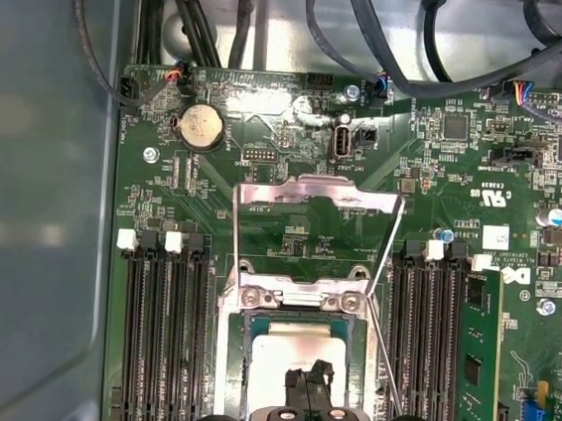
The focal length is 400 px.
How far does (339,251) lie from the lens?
0.620ft

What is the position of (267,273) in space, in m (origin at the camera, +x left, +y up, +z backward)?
(0.006, -0.030, -0.187)

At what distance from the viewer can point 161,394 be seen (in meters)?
0.18

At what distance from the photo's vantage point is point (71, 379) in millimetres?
158

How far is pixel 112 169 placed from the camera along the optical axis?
18.6 cm

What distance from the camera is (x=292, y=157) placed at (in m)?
0.19

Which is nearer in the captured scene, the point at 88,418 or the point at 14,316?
the point at 14,316

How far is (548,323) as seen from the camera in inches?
7.46

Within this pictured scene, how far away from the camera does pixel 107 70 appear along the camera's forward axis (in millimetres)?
179

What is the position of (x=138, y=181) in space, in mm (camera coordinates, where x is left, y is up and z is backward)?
(68, 14, -188)

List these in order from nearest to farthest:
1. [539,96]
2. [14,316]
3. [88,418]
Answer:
[14,316] < [88,418] < [539,96]

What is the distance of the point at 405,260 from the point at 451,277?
2.6cm

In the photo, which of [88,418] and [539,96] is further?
[539,96]

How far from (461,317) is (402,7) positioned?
16.2cm

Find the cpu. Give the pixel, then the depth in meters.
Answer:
(289, 353), 0.178 meters

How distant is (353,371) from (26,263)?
5.67 inches

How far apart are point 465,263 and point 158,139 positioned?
156 mm

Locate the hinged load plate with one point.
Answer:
(319, 193)

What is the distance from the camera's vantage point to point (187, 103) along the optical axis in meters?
0.19
